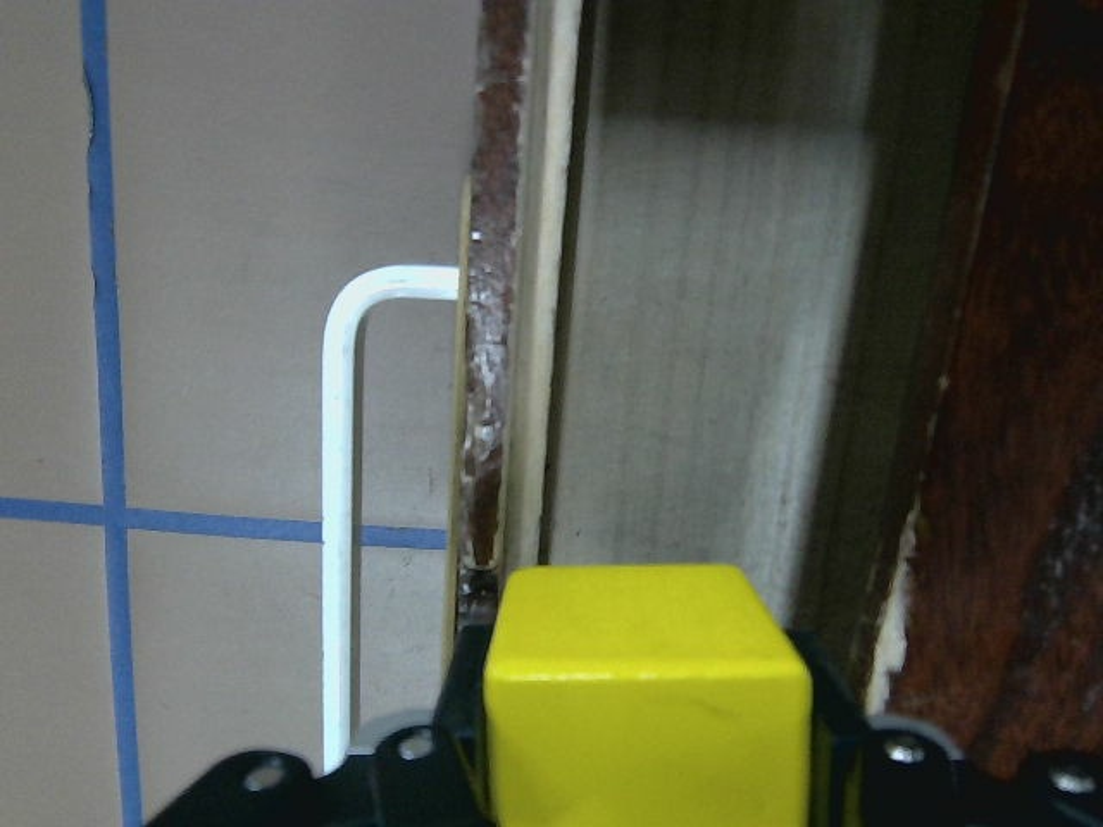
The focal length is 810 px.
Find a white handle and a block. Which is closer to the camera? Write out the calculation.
White handle: pixel (404, 279), depth ≈ 18.1 cm
Block: pixel (648, 693), depth ≈ 12.5 cm
Compare the depths: 12.5 < 18.1
Closer: block
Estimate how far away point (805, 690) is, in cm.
12.5
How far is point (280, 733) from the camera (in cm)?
39.9
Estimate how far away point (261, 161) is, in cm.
33.0
